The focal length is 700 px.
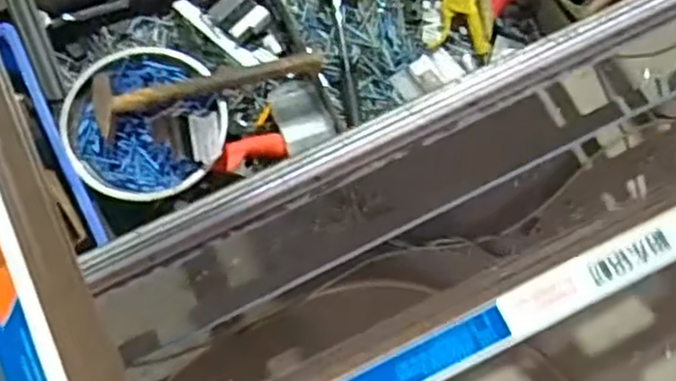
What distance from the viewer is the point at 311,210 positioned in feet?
4.760

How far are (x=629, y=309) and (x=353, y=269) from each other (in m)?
0.572

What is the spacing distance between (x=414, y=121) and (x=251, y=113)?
0.980 feet

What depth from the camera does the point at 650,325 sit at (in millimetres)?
1399

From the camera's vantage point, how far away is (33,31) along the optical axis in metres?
0.954

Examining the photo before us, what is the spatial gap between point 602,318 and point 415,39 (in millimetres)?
754

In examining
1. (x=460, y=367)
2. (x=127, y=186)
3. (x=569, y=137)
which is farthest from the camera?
(x=569, y=137)

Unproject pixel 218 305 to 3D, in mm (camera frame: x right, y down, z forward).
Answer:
(-248, 238, 1466)

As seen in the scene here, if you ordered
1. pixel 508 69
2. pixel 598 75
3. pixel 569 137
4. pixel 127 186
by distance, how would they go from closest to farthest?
pixel 508 69 → pixel 127 186 → pixel 569 137 → pixel 598 75

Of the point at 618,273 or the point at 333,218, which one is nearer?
the point at 618,273

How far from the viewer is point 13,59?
3.017 feet

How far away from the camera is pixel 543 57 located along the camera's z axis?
80.2 centimetres

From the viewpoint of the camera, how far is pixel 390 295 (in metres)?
1.418

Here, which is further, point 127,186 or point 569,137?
point 569,137

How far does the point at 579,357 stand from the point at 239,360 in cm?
69.0

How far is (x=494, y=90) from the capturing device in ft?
2.661

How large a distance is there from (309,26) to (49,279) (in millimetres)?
625

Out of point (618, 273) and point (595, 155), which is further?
point (595, 155)

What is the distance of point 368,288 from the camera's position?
1412mm

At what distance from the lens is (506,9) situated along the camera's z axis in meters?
1.038

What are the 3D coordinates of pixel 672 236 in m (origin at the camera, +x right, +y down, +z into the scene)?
(0.231, 0.032, 0.473)

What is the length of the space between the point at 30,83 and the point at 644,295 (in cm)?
120.1

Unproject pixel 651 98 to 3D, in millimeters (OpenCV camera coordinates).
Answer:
(654, -192, 1429)
